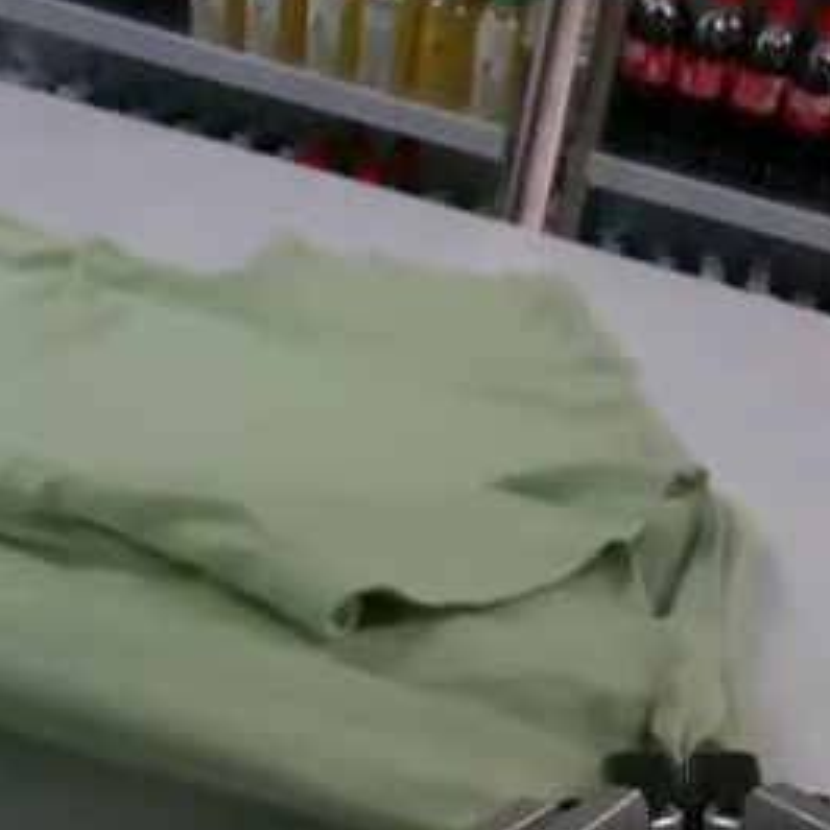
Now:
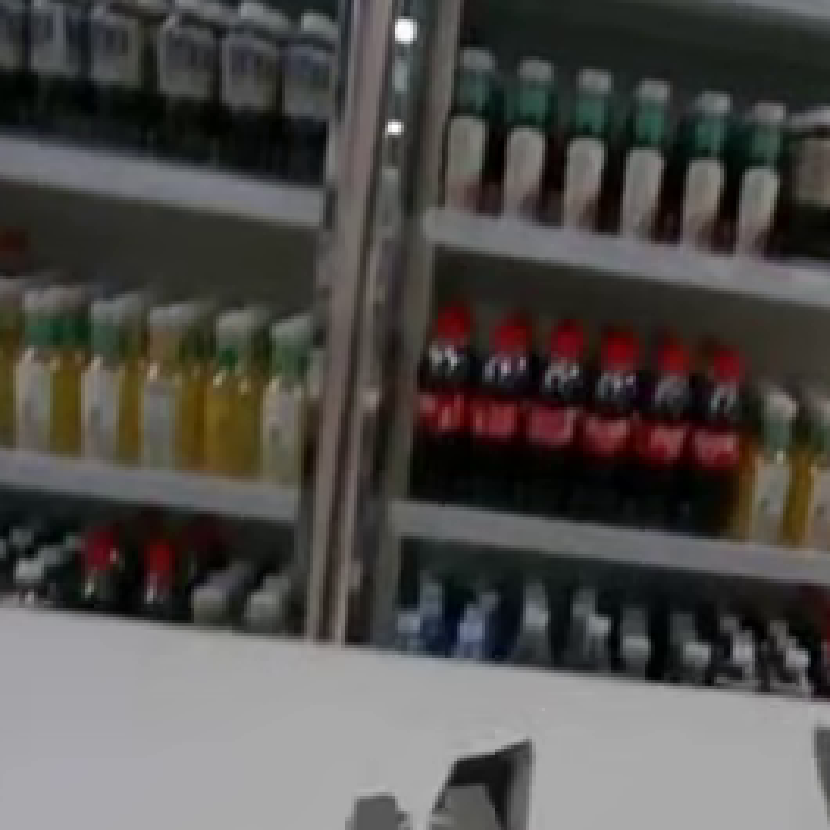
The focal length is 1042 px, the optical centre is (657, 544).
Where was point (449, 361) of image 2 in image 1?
[662, 11]
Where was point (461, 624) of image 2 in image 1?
hidden
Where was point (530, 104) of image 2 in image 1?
out of view
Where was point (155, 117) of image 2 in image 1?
out of view
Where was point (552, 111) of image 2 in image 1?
out of view
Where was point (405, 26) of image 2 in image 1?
out of view
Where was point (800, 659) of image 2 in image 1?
out of view
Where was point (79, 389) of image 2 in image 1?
out of view
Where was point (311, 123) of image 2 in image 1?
out of view
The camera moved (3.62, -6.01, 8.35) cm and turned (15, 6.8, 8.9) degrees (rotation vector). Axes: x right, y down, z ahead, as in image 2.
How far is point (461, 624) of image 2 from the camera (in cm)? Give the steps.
Same point in image 1: hidden, so can't triangulate
Estimated depth ≈ 136.7 cm
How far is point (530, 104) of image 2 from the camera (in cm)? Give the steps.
Same point in image 1: out of view, so can't triangulate
Estimated depth ≈ 125.2 cm
